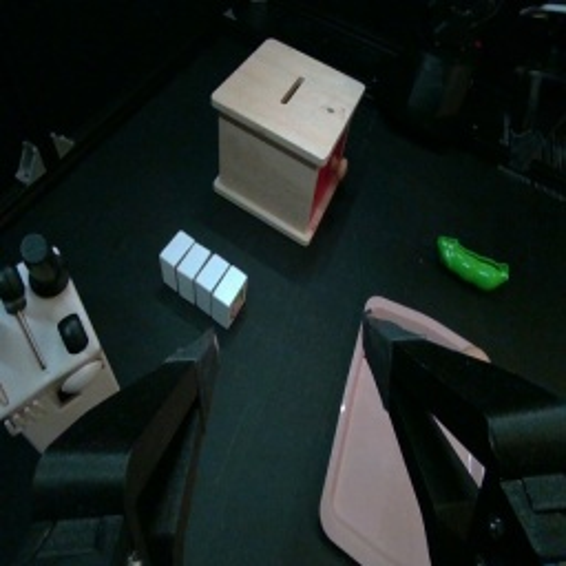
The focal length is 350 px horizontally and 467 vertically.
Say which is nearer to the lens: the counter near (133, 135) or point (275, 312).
point (275, 312)
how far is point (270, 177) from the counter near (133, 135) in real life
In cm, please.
24.9 cm
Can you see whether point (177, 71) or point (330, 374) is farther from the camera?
point (177, 71)
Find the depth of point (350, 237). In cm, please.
49.9 cm
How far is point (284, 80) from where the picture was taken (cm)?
45.2 cm
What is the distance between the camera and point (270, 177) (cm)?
45.2 cm
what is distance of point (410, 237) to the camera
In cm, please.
51.3 cm
